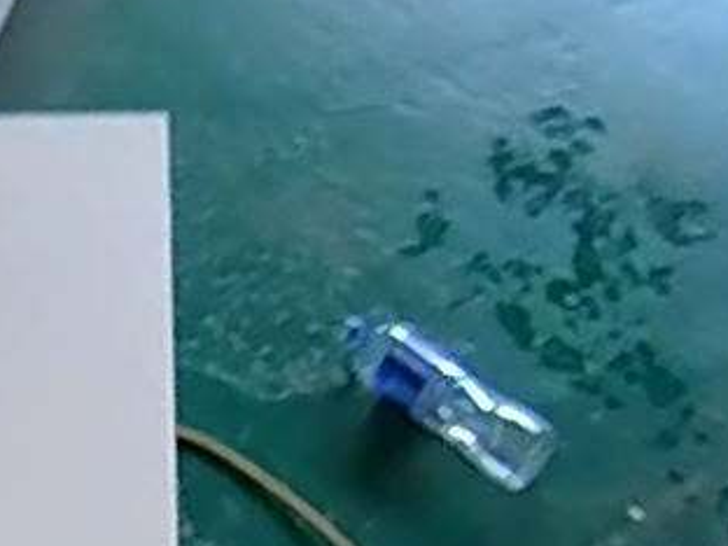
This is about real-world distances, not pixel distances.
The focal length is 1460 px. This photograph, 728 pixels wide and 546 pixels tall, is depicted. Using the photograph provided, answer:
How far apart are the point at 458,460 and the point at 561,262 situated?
35.8cm

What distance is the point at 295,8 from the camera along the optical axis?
228.7cm

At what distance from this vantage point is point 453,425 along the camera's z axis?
176.5 centimetres

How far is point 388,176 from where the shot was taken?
81.57 inches

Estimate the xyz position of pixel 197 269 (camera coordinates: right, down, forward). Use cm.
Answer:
(-21.8, -0.4, 190.1)

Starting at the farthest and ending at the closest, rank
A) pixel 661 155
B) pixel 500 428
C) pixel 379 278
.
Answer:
pixel 661 155
pixel 379 278
pixel 500 428

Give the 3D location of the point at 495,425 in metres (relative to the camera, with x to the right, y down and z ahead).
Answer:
(0.154, 0.179, 1.751)

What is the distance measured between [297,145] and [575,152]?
0.405 metres

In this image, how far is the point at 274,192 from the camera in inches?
79.92

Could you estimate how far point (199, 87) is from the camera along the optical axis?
206.4 cm

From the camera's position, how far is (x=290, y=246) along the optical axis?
1.977 metres

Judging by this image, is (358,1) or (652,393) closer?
(652,393)

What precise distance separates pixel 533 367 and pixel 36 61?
942 millimetres

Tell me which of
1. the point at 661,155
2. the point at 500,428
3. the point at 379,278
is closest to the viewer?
the point at 500,428

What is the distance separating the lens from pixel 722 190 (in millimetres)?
2149

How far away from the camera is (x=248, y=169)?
6.697 feet

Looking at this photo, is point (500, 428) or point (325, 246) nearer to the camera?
point (500, 428)

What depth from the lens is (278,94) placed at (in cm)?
211.8

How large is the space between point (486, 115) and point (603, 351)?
0.445m

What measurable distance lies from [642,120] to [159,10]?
799mm

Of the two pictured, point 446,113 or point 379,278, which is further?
point 446,113

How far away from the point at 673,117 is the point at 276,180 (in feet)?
1.983

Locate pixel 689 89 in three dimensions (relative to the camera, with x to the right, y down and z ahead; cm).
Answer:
(48.7, -27.6, 222.2)
